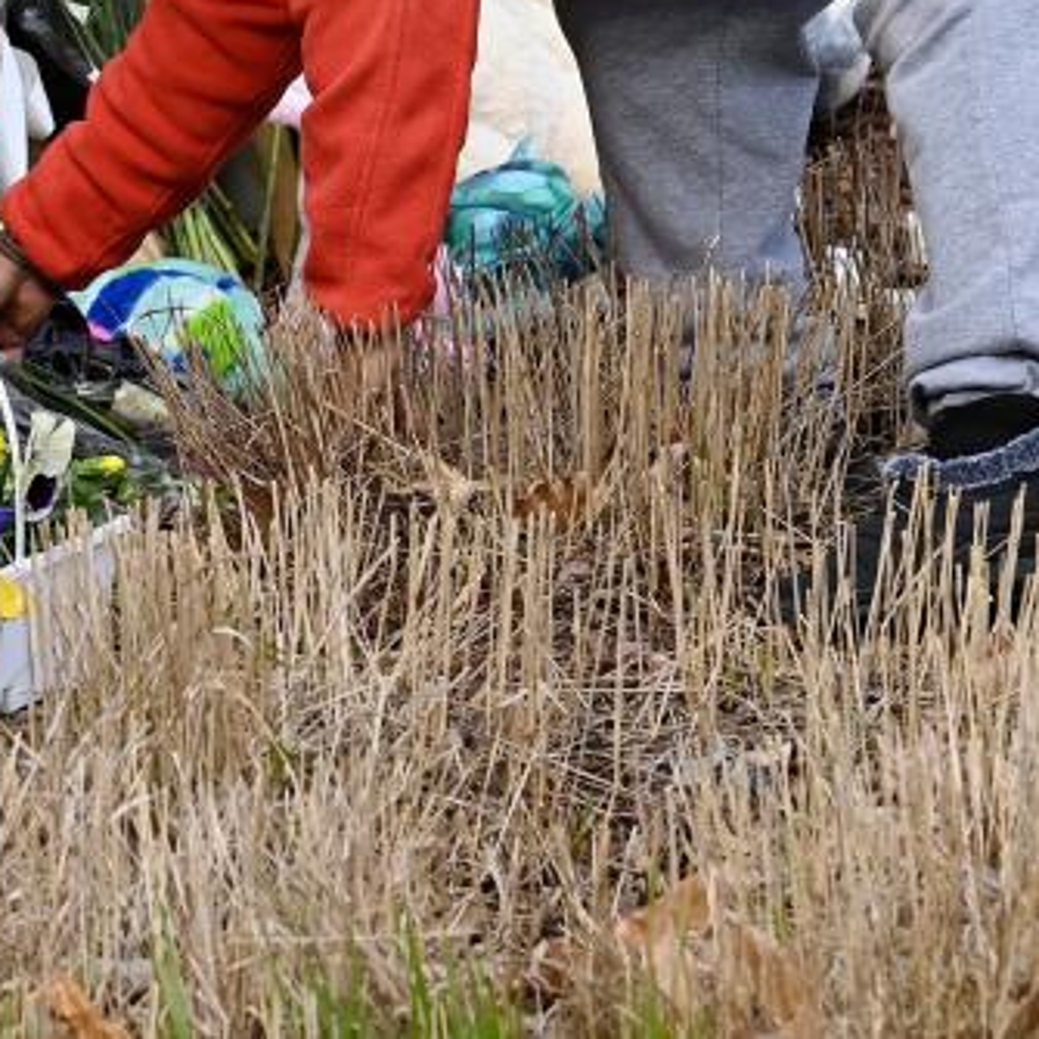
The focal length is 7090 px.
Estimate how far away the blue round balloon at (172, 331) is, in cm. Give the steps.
Edges: (80, 294), (264, 338)
Physical size ≈ 22.3 cm
Size in pixels = √((264 - 80)² + (338 - 294)²) = 189 px
Depth = focal length · physical size / size in pixels = 7090 · 22.3 / 189 = 836.5 cm
